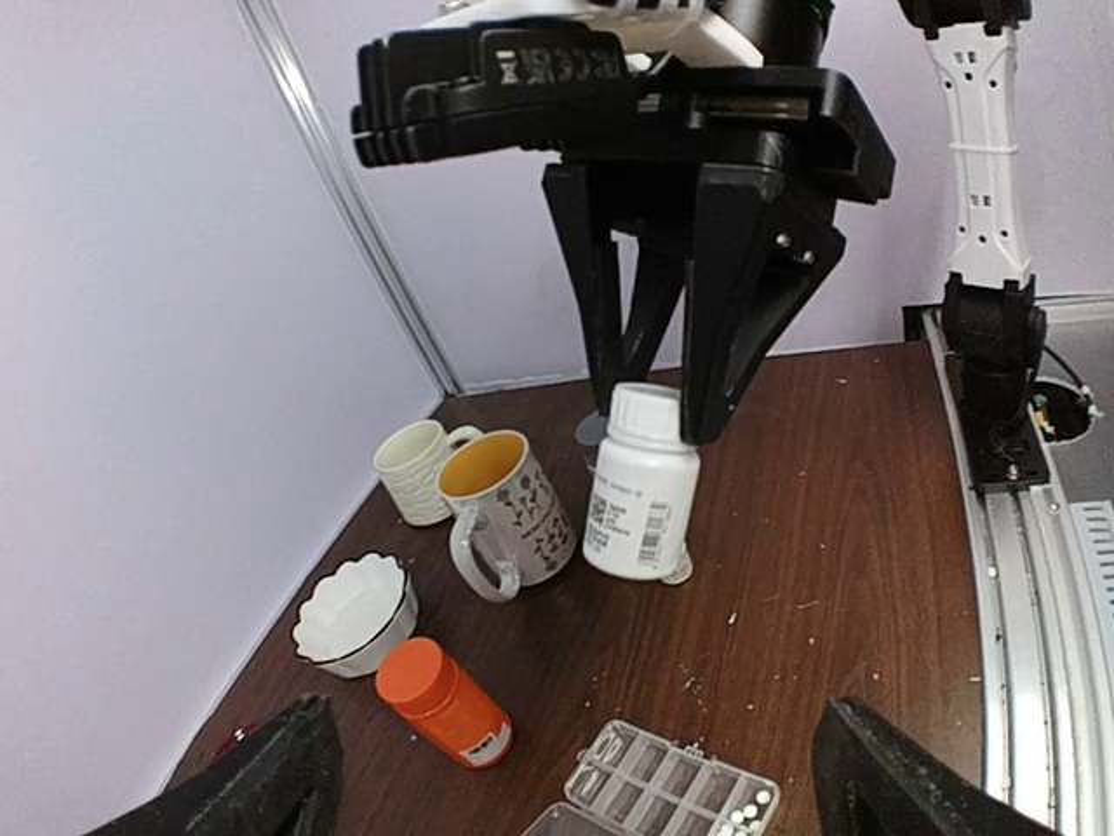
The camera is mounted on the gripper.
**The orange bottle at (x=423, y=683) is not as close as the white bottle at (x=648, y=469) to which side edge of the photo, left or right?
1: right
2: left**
1

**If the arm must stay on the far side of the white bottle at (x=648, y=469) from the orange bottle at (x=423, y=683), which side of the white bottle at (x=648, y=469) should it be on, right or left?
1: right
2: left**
1

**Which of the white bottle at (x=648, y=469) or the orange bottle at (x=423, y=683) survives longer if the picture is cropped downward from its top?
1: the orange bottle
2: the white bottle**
1

